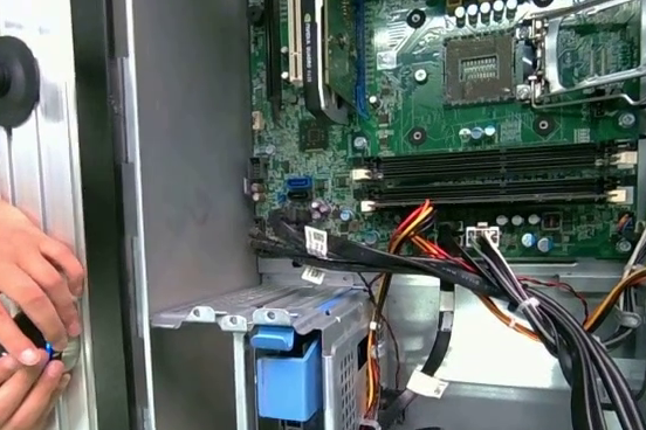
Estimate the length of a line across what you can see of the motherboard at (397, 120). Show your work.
Real size ≈ 24.4 cm
Endpoints: (252, 120), (644, 120)
Size in the image = 644 - 252 = 392 px
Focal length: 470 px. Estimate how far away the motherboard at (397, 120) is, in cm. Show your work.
Depth = focal length · real size / size in the image = 470 · 24.4 / 392 = 29.3 cm
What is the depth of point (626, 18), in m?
0.256
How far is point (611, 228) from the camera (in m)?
0.270
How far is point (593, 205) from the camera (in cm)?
27.2
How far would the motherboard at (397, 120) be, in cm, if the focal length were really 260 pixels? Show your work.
Depth = focal length · real size / size in the image = 260 · 24.4 / 392 = 16.2 cm
